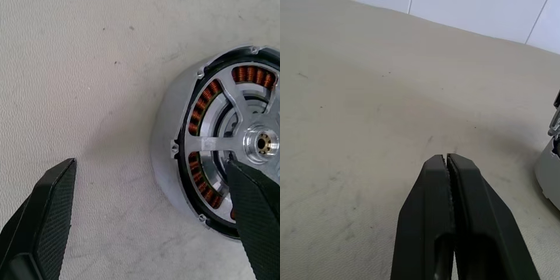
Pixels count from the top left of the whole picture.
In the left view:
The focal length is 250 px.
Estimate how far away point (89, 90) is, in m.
0.110
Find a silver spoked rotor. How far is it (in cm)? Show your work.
Pixel: (240, 146)
Edges: (211, 227), (268, 47)
Span in pixels = sqrt((268 - 211)^2 + (227 - 47)^2) = 189 px
Real span ≈ 8.4 cm
Distance = focal length * real span / span in pixels = 250 * 8.4 / 189 = 11.1 cm
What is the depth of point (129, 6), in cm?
11.8
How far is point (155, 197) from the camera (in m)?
0.119
